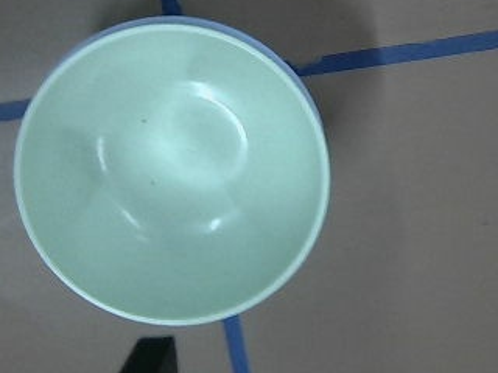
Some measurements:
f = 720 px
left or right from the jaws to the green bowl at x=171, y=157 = left
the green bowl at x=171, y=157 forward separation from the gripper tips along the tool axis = 21.2 cm
